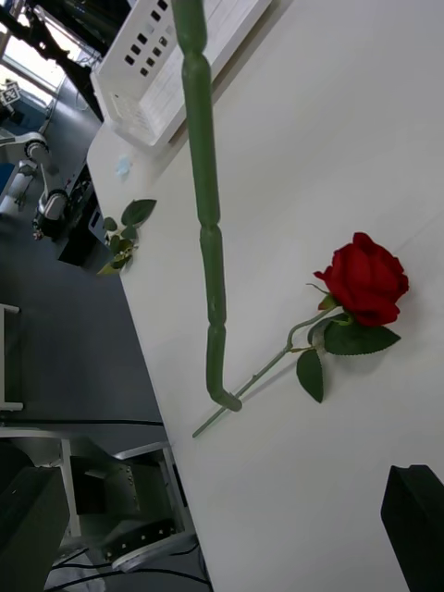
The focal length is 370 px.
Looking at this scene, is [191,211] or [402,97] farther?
[191,211]

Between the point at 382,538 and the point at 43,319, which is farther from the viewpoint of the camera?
the point at 43,319

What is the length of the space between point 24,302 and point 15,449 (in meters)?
3.257

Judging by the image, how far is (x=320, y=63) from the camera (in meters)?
0.496

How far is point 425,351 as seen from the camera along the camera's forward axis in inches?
12.76

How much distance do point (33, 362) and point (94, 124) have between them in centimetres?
208.3

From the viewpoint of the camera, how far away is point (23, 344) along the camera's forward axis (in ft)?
10.214

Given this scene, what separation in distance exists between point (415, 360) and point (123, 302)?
6.418 feet

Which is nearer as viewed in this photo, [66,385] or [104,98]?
[104,98]

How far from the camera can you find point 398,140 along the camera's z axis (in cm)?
39.0

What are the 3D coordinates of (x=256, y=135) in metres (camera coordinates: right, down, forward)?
(0.060, -0.247, 0.553)

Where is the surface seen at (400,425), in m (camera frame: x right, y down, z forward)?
(0.164, 0.115, 0.324)

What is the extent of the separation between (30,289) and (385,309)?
138.76 inches

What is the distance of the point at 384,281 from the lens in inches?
12.19

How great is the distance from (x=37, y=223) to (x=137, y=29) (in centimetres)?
215.0

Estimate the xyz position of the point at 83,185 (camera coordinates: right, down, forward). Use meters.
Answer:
(-0.931, -0.781, 2.525)

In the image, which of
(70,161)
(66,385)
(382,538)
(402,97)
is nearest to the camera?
(382,538)

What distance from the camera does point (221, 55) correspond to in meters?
0.616

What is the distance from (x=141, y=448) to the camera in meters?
0.756

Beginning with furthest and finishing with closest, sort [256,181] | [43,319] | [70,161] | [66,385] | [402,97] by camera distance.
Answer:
[70,161]
[43,319]
[66,385]
[256,181]
[402,97]

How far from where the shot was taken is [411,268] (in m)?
0.350

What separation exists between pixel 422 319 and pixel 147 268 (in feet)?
1.548

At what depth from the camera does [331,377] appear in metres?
0.379
